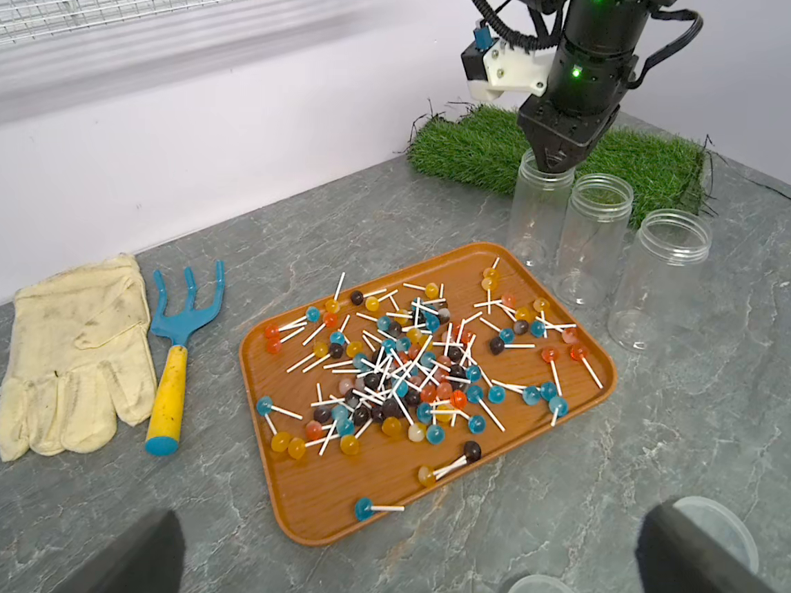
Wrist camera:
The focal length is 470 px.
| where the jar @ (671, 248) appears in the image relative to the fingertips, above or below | above |
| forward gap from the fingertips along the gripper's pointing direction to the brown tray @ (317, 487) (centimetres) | 19 |
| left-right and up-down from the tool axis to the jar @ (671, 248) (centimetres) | right 21 / down 6 |
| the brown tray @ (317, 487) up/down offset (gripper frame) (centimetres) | down 21 |
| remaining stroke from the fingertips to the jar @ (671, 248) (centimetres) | 27 |
